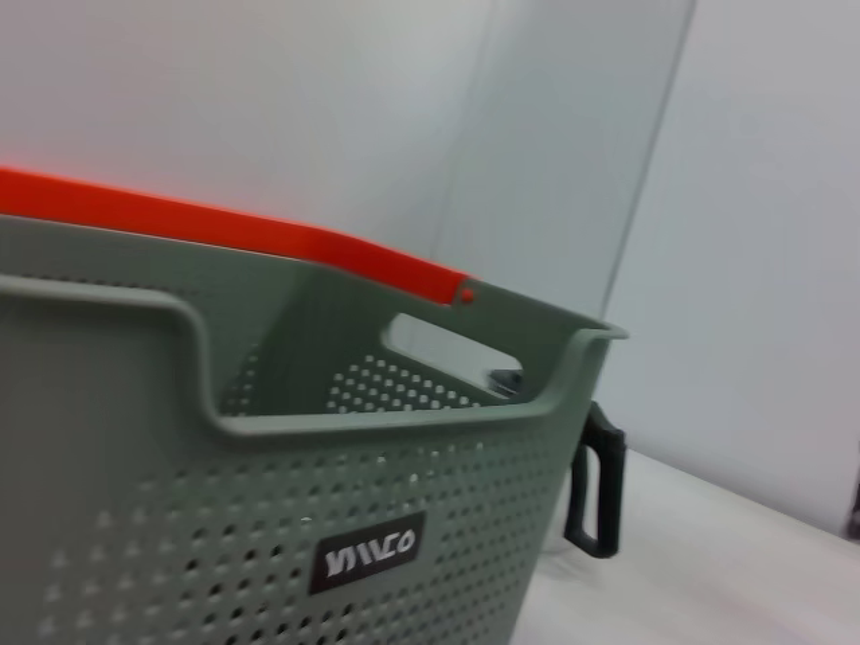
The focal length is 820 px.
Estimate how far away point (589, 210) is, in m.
0.899
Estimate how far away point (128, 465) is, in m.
0.222
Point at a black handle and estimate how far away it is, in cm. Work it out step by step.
Pixel: (601, 436)
Endpoints: (590, 556), (601, 410)
Span in pixels = √((601 − 590)² + (556 − 410)²) = 146 px
Physical span ≈ 10.3 cm
Depth = focal length × physical span ÷ span in pixels = 820 × 10.3 ÷ 146 = 57.8 cm
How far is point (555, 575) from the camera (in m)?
0.581
